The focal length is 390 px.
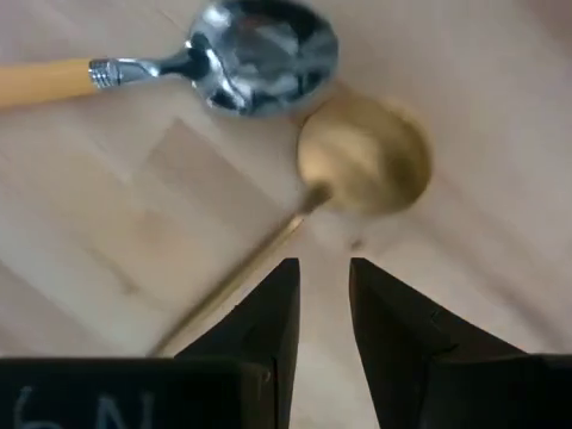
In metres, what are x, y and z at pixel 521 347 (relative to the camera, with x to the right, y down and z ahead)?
(0.105, 0.059, 0.170)

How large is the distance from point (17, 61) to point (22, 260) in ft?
0.343

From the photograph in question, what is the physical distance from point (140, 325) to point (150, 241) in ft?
0.181

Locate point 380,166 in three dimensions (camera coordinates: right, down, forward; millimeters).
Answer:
(33, -17, 133)

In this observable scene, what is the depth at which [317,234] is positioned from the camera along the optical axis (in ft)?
0.554

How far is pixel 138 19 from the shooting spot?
0.488 ft

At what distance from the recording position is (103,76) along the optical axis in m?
0.156

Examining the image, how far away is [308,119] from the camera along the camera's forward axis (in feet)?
0.454

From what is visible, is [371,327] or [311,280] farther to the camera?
[311,280]

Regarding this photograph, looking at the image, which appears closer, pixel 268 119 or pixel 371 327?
pixel 371 327

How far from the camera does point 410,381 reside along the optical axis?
0.068 metres

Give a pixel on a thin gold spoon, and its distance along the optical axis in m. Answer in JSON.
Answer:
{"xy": [360, 167], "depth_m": 0.136}

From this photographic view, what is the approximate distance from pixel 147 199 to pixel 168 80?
56mm

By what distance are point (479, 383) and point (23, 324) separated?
0.261m

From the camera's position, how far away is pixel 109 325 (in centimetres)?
21.8

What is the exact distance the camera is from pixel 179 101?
0.159 m

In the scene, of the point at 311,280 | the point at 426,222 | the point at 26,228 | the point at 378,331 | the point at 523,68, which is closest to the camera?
the point at 378,331

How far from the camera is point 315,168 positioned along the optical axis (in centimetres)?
14.6
